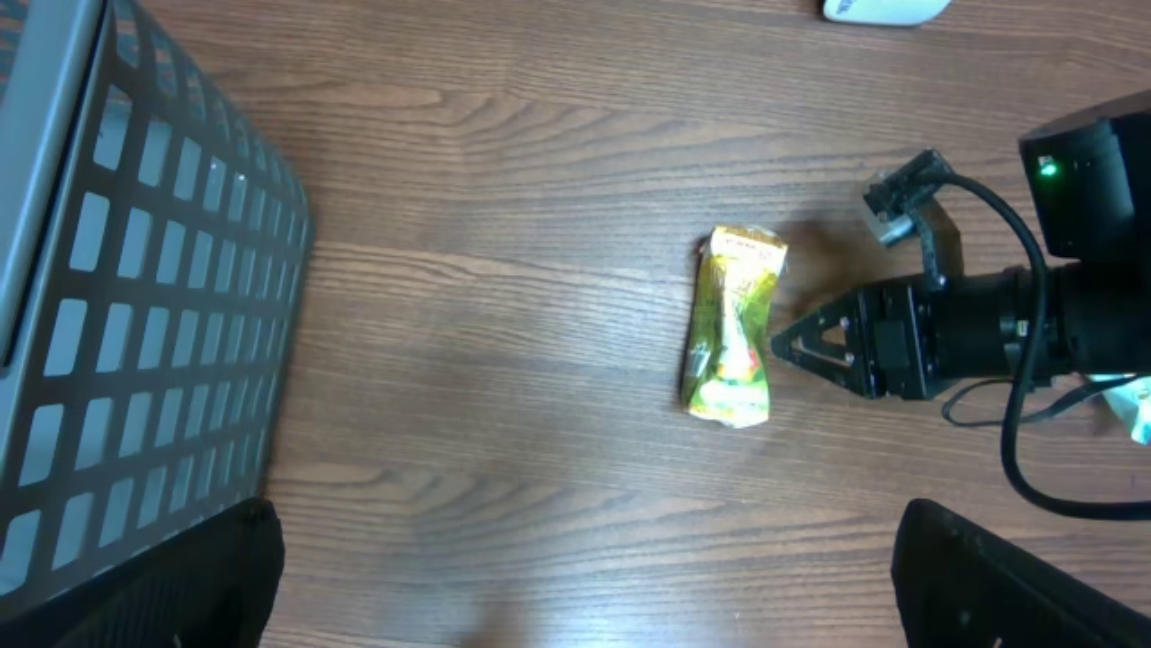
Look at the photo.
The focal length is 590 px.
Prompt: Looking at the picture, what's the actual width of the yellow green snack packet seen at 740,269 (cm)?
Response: 5.2 cm

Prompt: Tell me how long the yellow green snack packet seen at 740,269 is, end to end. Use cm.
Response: 13.3 cm

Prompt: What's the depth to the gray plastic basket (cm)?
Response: 23.2 cm

